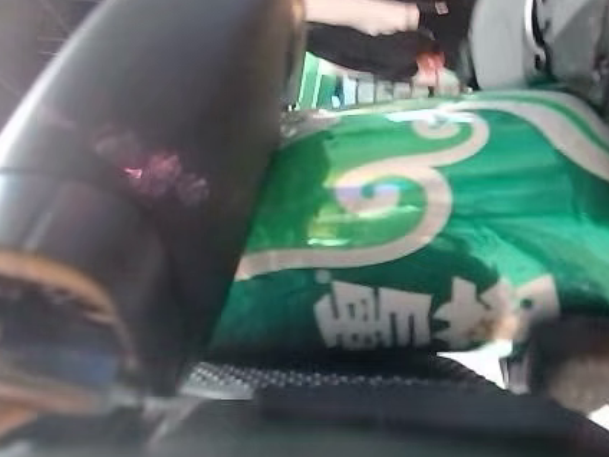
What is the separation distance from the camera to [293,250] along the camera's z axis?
0.07 metres

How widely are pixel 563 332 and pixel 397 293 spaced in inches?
1.24

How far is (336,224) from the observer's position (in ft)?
0.23

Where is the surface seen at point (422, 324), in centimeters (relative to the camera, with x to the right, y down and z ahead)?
(2.0, 1.7, 7.6)

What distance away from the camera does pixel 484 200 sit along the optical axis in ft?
0.24

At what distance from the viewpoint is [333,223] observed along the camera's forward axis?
0.07 m

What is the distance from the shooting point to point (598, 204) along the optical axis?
0.08 meters

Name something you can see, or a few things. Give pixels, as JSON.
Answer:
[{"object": "can", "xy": [428, 222]}]

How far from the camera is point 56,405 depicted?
50mm

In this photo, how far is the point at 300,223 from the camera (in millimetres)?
71

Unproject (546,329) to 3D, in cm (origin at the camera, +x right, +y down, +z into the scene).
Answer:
(4.3, 1.8, 8.0)

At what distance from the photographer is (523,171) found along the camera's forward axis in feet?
0.24
